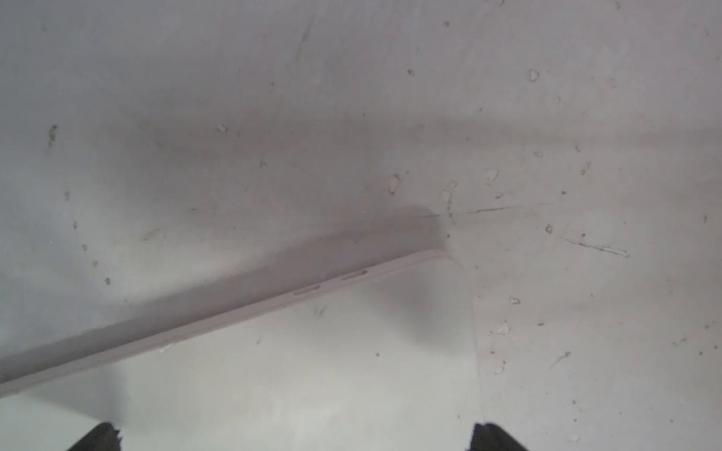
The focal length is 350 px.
How far do you reckon the surface at (77, 172) is from the laptop at (242, 370)?
[A] 7.1 cm
[B] 10.8 cm
[C] 16.3 cm
[D] 24.5 cm
=> A
Check: the laptop at (242, 370) nearer than 6 cm to camera?
[A] No
[B] Yes
=> A
I want to know how far the surface at (77, 172) is from the camera.
[A] 2.9 cm
[B] 8.3 cm
[C] 5.8 cm
[D] 4.1 cm
=> B
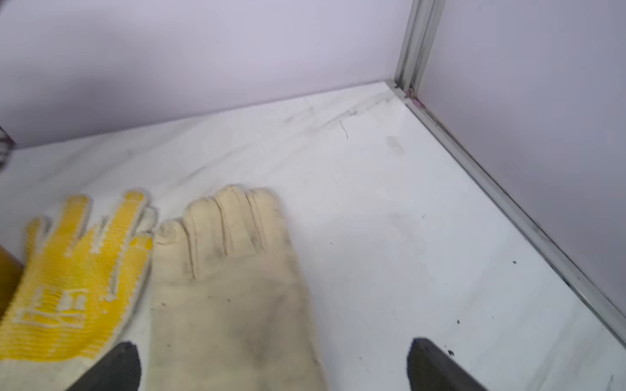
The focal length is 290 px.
How far do you reckon the surface at (71, 106) is from the pale glove at (231, 319)?
[A] 38.3 cm
[B] 56.4 cm
[C] 83.1 cm
=> A
Check: the surface at (249, 164) nearer than 70 cm to camera?
[A] No
[B] Yes
=> B
I want to know how far the pale glove at (231, 319) is from the camera.
[A] 11.9 cm
[B] 22.3 cm
=> B
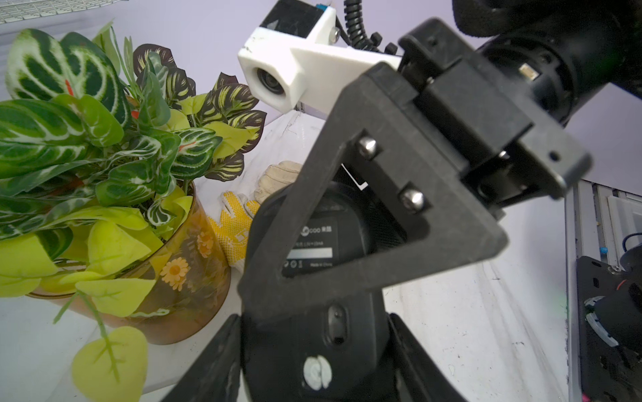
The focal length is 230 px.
How far do you reckon the mouse at (277, 349) is from the surface at (542, 341)?
[A] 60.4 cm
[B] 38.7 cm
[C] 24.8 cm
[D] 94.2 cm
=> B
Check: the surface at (542, 341) nearer than 61 cm to camera?
[A] Yes
[B] No
=> A
I want to know how far the surface at (268, 344) is from the camera.
[A] 2.3 cm
[B] 7.9 cm
[C] 4.2 cm
[D] 14.6 cm
=> B
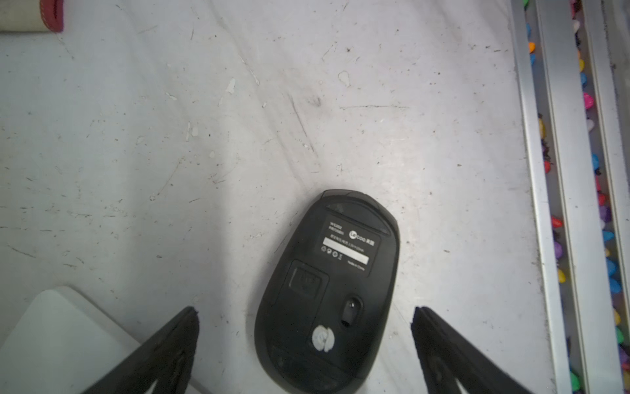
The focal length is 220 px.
How far do you reckon the small hatch at (305, 281) is from the surface at (459, 375)?
[A] 6.5 cm
[B] 3.4 cm
=> A
Check: the small hatch at (305, 281) nearer than 27 cm to camera?
[A] Yes
[B] No
=> A
I want to know how far the table at (204, 136) is from the camera.
[A] 10.1 cm
[B] 14.3 cm
=> B
